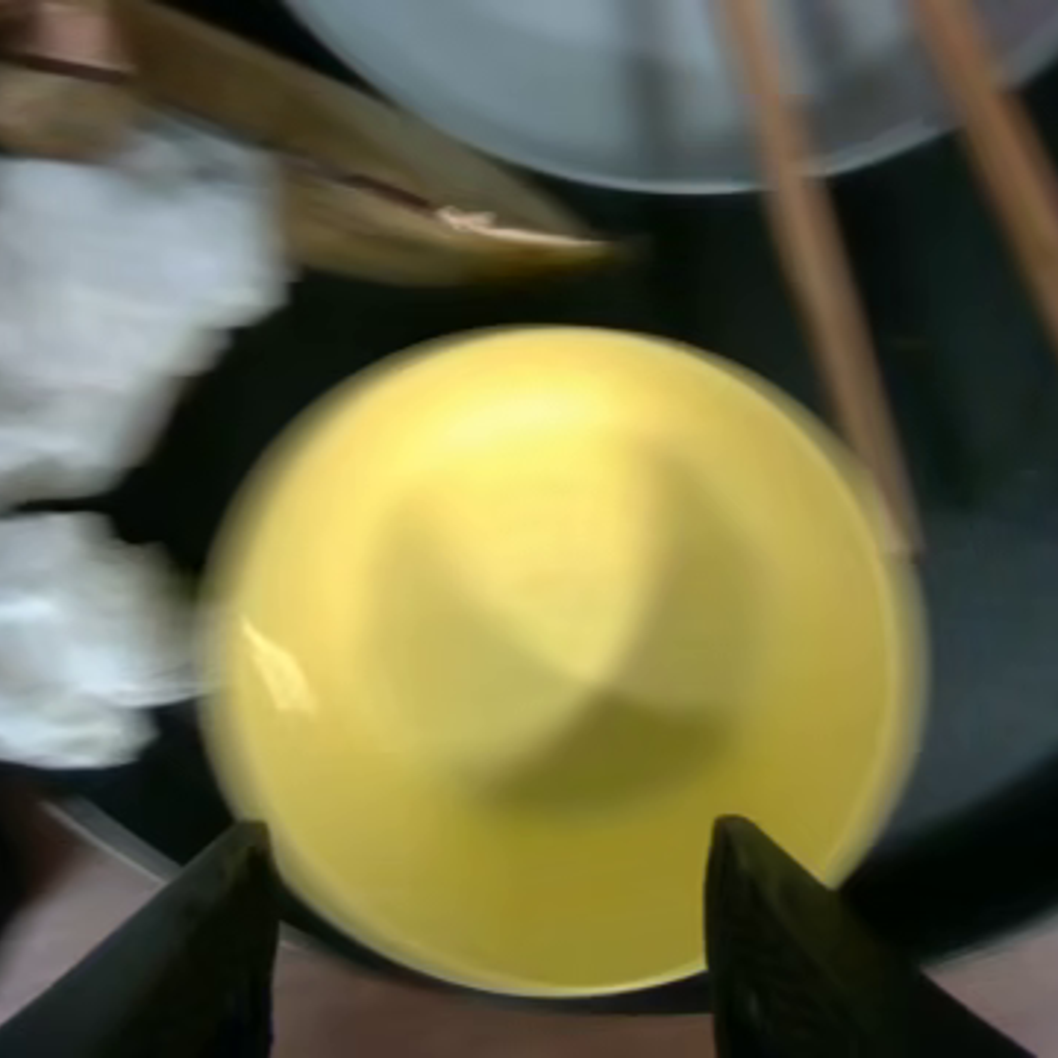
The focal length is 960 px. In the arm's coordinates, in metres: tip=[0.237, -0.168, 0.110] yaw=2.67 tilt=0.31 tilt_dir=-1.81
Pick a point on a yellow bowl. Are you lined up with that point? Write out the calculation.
Yellow bowl: at (571, 615)
Spot straight below the gripper: (532, 606)
Gap right in the picture ≈ 0.009 m
Gap up in the picture ≈ -0.002 m
Picture right, in the arm's axes = (cos(yaw), sin(yaw)) = (cos(2.67), sin(2.67)) = (-0.891, 0.454)
Picture up, in the arm's axes = (-sin(yaw), cos(yaw)) = (-0.454, -0.891)
Move = gap right × picture right + gap up × picture up = 0.009 × (-0.891, 0.454) + (-0.002) × (-0.454, -0.891) = (-0.007, 0.006) m
Target = tip + move = (0.237, -0.168) + (-0.007, 0.006) = (0.230, -0.162) m
Length of the move = √((-0.007)² + 0.006²) = 0.009 m
Lined up (within 0.02 m)? 0.009 < 0.02, so yes
